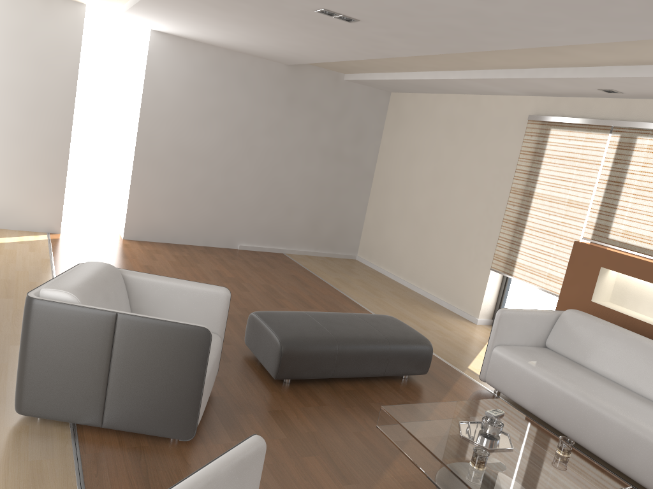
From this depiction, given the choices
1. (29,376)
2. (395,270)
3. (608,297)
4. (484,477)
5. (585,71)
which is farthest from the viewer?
(395,270)

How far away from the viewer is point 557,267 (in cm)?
541

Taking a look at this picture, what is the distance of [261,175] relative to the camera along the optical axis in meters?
7.58

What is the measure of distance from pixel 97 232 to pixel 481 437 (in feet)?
18.4

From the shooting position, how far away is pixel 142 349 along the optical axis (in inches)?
108

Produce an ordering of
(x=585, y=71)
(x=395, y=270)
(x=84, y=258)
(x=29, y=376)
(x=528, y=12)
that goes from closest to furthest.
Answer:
(x=29, y=376) → (x=528, y=12) → (x=585, y=71) → (x=84, y=258) → (x=395, y=270)

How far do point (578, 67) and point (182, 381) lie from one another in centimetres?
380

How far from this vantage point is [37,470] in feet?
8.16

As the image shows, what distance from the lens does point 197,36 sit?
6380mm

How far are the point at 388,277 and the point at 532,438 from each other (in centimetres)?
474

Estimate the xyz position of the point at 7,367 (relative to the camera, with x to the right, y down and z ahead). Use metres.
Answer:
(-1.87, 0.72, 3.32)

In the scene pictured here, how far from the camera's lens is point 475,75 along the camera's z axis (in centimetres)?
549

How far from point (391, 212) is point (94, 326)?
5637 millimetres

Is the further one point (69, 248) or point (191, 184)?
point (191, 184)

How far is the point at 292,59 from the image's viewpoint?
6.73 metres

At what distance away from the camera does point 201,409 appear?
9.52 feet

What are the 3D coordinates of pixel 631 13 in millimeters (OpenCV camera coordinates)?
(1458, -1104, 2701)

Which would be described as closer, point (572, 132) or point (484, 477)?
point (484, 477)

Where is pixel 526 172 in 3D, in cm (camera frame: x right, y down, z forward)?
(206, -75, 584)

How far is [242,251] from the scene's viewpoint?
7619 mm

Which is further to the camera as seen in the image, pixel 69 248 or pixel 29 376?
pixel 69 248

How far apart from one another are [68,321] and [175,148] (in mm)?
4606

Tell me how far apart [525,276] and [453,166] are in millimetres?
1761
